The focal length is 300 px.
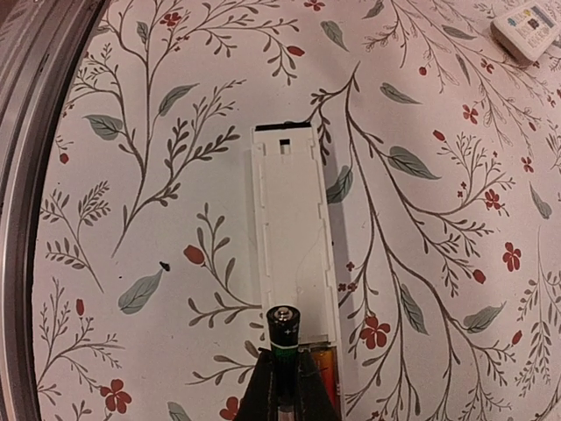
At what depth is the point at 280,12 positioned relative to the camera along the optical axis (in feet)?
0.58

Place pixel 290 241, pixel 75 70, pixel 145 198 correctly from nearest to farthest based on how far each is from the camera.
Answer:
pixel 290 241
pixel 145 198
pixel 75 70

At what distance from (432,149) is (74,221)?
7.95 inches

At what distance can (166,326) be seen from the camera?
0.12 meters

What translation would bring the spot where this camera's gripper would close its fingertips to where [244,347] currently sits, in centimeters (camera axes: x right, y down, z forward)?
(-1.8, 1.0, 3.0)

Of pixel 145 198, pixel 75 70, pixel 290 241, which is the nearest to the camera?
pixel 290 241

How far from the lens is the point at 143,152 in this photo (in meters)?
0.15

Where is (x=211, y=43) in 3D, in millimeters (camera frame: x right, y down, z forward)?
(-45, -105, 168)

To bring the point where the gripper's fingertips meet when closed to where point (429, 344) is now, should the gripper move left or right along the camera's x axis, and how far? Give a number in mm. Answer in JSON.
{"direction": "right", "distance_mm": 71}

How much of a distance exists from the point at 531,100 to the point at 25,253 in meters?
0.37

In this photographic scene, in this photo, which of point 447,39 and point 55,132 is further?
point 447,39

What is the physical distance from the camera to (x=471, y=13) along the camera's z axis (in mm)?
194

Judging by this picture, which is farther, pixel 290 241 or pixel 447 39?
pixel 447 39

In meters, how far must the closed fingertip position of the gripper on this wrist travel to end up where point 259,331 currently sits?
0.03

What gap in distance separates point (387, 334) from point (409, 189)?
74 millimetres

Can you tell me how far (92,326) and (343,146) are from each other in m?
0.16

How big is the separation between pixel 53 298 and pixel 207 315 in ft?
0.29

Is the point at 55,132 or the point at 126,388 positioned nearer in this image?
the point at 126,388

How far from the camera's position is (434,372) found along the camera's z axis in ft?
0.40

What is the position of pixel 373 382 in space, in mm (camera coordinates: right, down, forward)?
(43, 82, 120)

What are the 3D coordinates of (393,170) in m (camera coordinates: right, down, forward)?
(0.058, -0.020, 0.148)

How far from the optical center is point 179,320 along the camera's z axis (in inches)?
4.93

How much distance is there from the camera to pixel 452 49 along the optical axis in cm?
17.7

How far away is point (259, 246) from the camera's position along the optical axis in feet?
0.38

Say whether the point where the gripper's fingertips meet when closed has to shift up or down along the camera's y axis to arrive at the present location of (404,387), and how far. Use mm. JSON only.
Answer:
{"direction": "down", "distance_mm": 34}

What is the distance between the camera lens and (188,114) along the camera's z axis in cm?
15.3

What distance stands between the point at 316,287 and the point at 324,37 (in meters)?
0.15
